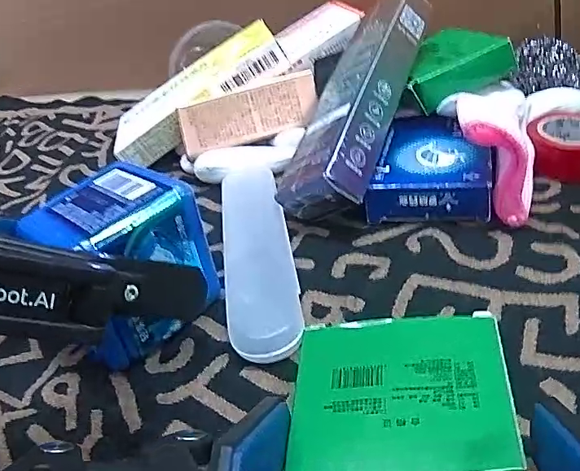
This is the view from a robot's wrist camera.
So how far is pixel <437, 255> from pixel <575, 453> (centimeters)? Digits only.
17.3
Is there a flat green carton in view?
yes
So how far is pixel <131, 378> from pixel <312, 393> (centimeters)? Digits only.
10.0
